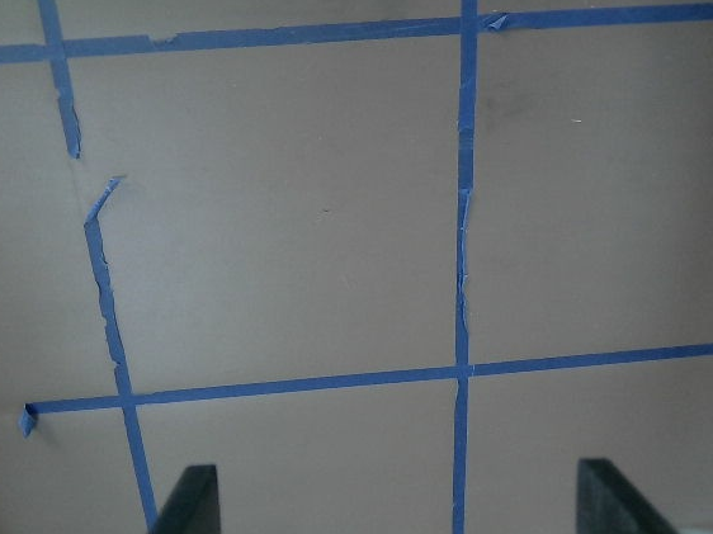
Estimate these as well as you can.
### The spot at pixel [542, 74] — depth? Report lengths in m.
0.365

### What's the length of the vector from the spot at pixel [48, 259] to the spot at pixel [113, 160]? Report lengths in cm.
8.0

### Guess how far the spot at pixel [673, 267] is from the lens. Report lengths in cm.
42.0

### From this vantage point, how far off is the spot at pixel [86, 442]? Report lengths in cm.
42.7

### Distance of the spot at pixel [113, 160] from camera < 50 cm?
Yes.

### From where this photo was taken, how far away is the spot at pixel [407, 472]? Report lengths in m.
0.463

